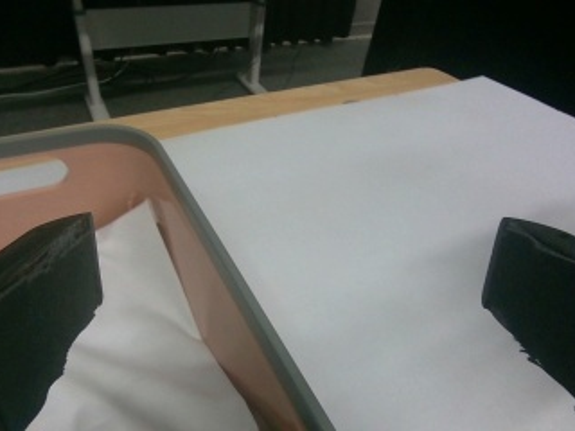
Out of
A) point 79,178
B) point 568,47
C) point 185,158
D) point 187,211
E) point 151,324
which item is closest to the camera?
point 187,211

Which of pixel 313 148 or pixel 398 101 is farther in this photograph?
pixel 398 101

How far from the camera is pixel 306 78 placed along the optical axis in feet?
6.98

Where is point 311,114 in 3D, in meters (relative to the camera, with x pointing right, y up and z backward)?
(0.029, 0.124, -0.481)

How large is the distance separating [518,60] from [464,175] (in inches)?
35.79

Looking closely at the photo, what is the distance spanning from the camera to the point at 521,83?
1118 millimetres

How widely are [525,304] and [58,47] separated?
2.25 m

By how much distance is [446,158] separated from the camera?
44.1cm

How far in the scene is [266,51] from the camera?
7.742 ft

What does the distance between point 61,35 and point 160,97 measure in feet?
1.99

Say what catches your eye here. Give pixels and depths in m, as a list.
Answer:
- cloth (126,358): 0.208 m

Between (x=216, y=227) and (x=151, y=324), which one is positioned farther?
(x=216, y=227)

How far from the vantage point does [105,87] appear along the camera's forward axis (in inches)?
68.86

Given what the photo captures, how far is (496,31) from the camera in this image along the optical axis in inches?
45.85

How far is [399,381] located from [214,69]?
6.757ft

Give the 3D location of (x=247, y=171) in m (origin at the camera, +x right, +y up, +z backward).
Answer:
(-0.040, 0.042, -0.375)

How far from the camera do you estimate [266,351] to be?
151mm

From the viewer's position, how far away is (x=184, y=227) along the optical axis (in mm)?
209
